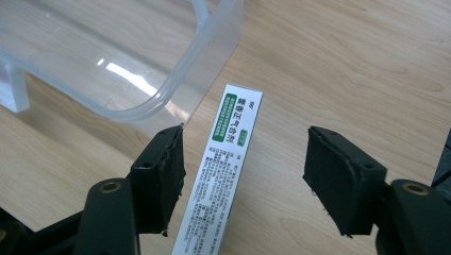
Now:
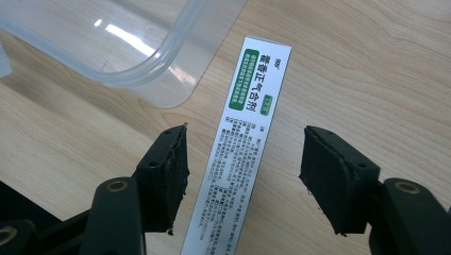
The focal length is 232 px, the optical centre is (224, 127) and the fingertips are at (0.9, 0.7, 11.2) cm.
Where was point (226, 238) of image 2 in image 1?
[207, 251]
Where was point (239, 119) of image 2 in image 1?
[220, 149]
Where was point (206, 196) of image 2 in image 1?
[191, 213]
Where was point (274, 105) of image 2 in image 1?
[249, 138]
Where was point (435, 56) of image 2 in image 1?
[390, 100]
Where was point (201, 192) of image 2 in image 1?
[187, 211]
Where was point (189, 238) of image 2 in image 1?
[176, 251]
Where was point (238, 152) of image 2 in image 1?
[219, 176]
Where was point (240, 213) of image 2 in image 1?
[220, 228]
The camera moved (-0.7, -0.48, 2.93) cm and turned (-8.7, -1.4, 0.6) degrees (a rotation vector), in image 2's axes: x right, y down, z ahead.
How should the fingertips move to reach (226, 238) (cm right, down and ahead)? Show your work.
Match in image 1: (207, 251)
Lens distortion: small
Corrected for the turn = (207, 251) rotated by (8.7, 1.4, -0.6) degrees = (215, 209)
Parallax in y = 209 − 238 = -29 px
Pixels from centre = 209 − 127 = 82 px
Depth = (focal length × move down − pixels from centre × move ahead) / parallax = (232 × (-0.48) − 82 × 2.93) / (-29) = (-111.36 − 240.26) / (-29) = -351.62 / (-29) = 12.1 cm
Right of the camera = (x − centre x) × depth / focal length = (226 − 224) × 12.1 / 232 = 0.1 cm
Down from the camera = (y − centre y) × depth / focal length = (238 − 127) × 12.1 / 232 = 5.8 cm
From the fingertips = (right, down, depth) − fingertips = (0.1, 5.8, 12.1) − (0.9, 0.7, 11.2) = (-0.8, 5.1, 0.9) cm
Would closing now pinch that exact spot? no
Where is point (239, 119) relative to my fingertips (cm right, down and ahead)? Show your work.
Match in image 1: (220, 149)
Lens distortion: small
Corrected for the turn = (220, 149) rotated by (8.7, 1.4, -0.6) degrees = (226, 114)
Parallax in x = 226 − 239 = -13 px
Pixels from centre = 226 − 224 = 2 px
Depth = (focal length × move right − pixels from centre × move ahead) / parallax = (232 × (-0.7) − 2 × 2.93) / (-13) = (-162.4 − 5.86) / (-13) = -168.26 / (-13) = 12.9 cm
Right of the camera = (x − centre x) × depth / focal length = (239 − 224) × 12.9 / 232 = 0.8 cm
Down from the camera = (y − centre y) × depth / focal length = (119 − 127) × 12.9 / 232 = -0.4 cm
From the fingertips = (right, down, depth) − fingertips = (0.8, -0.4, 12.9) − (0.9, 0.7, 11.2) = (-0.1, -1.1, 1.7) cm
Would closing now pinch that exact spot? no
